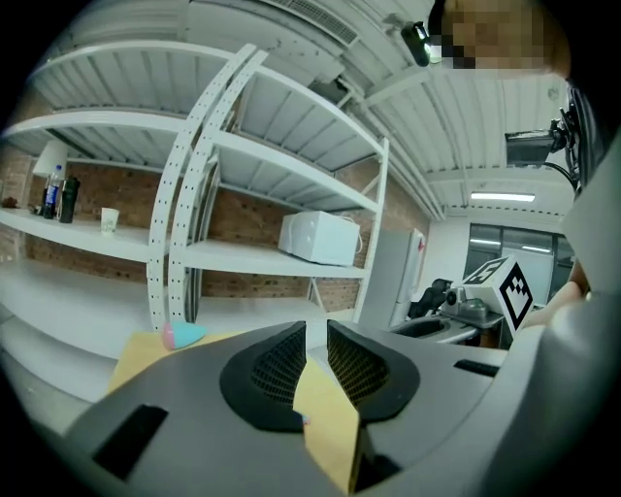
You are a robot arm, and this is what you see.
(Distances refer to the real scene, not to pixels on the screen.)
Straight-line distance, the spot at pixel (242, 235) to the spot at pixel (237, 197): 1.0 ft.
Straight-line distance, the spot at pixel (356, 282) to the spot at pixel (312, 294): 2.7 ft.
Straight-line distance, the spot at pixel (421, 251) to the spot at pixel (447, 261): 8.3 ft.
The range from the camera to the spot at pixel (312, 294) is 4.6 ft.
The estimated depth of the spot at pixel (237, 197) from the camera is 3.3 ft.
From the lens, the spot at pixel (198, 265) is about 1.3 ft away.
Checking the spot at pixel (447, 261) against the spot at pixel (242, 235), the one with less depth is the spot at pixel (242, 235).
